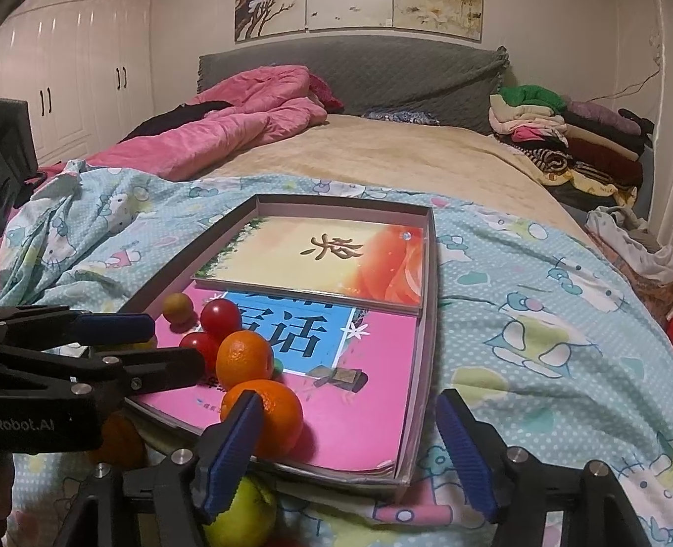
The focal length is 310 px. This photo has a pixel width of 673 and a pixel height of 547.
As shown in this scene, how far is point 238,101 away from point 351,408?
69.99 inches

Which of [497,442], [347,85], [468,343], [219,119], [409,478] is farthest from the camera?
[347,85]

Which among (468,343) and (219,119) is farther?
(219,119)

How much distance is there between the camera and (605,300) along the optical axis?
0.23 meters

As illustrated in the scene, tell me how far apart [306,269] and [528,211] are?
43.9 centimetres

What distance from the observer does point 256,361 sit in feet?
0.50

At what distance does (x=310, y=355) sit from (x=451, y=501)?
124 millimetres

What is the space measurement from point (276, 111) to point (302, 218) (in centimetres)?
101.9

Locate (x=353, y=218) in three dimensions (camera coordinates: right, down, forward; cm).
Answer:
(1.9, -6.4, 35.0)

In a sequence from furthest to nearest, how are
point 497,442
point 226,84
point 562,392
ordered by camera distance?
1. point 226,84
2. point 562,392
3. point 497,442

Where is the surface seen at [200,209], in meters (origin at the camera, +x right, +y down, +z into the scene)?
(-0.200, -0.099, 0.411)

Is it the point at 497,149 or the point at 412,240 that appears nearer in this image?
the point at 412,240

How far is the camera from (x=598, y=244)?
0.93 m

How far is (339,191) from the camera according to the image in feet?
1.47

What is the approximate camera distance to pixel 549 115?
1.10 metres

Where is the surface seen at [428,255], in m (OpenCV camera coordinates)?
(0.085, -0.018, 0.271)

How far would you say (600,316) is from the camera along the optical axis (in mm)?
214

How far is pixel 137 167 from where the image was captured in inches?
19.06

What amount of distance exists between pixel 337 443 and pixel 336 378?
0.144 ft

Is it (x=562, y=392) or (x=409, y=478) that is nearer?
(x=409, y=478)

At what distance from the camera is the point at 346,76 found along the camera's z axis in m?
1.69

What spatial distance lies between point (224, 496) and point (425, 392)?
0.10 meters

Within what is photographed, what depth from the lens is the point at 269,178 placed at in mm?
478
